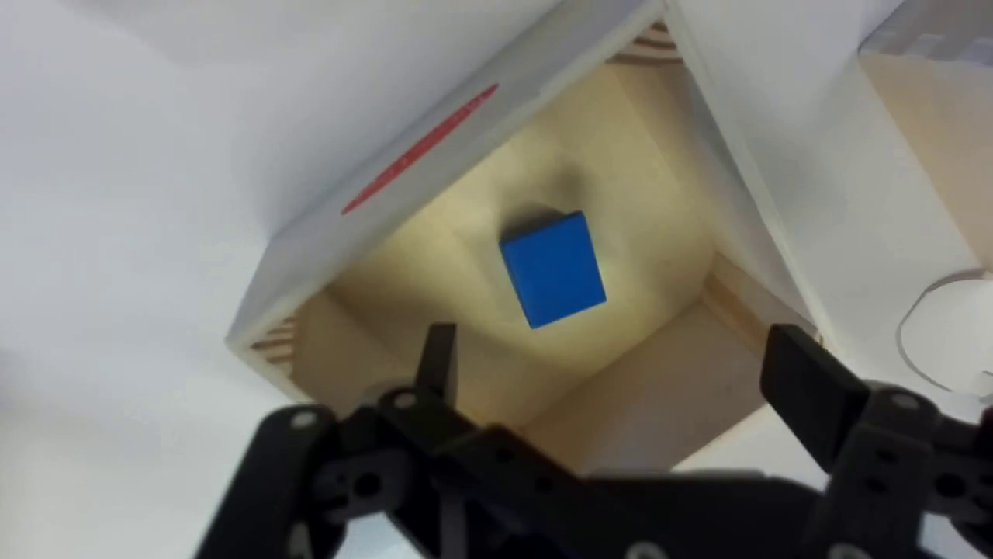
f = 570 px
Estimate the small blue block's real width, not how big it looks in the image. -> About 0.030 m, judging by the image.
